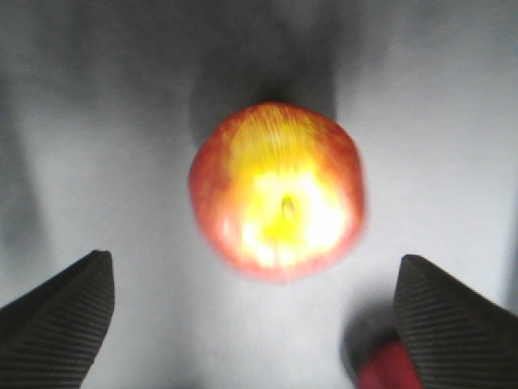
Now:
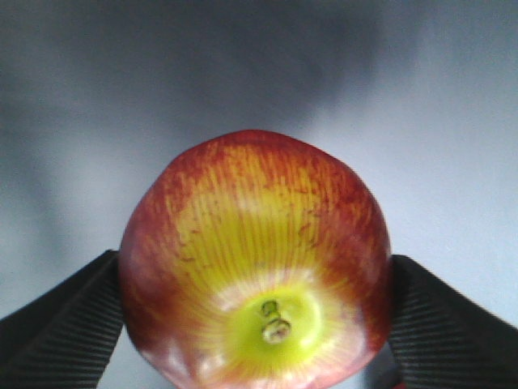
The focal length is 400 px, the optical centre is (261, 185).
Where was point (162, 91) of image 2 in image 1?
[90, 49]
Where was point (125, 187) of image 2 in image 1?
[60, 163]
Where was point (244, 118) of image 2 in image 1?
[187, 76]
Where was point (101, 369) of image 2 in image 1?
on the gripper
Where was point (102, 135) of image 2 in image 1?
[26, 105]
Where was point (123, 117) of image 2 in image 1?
[48, 81]
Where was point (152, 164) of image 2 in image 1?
[87, 134]
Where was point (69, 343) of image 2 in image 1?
on the gripper
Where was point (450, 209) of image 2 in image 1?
[414, 162]
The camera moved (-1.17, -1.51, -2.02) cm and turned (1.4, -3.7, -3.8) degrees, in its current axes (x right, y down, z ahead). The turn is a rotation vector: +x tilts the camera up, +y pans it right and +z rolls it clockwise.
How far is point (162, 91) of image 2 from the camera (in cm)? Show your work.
Match in image 1: (90, 49)
Lens distortion: small
Corrected for the turn = (90, 49) rotated by (-1.4, 3.7, 3.8) degrees = (130, 53)
Disparity in y = 53 - 91 = -38 px
Pixels from centre = 53 - 185 = -132 px
Depth = (focal length * move down - pixels from centre * move ahead) / disparity = (400 * (-1.51) - (-132) * (-2.02)) / (-38) = (-604 - 266.64) / (-38) = -870.64 / (-38) = 22.9 cm
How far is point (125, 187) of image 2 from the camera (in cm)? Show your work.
Match in image 1: (60, 163)
Lens distortion: small
Corrected for the turn = (60, 163) rotated by (-1.4, 3.7, 3.8) degrees = (93, 161)
Disparity in x = 93 - 125 = -32 px
Pixels from centre = 93 - 261 = -168 px
Depth = (focal length * move right - pixels from centre * move ahead) / disparity = (400 * (-1.17) - (-168) * (-2.02)) / (-32) = (-468 - 339.36) / (-32) = -807.36 / (-32) = 25.2 cm
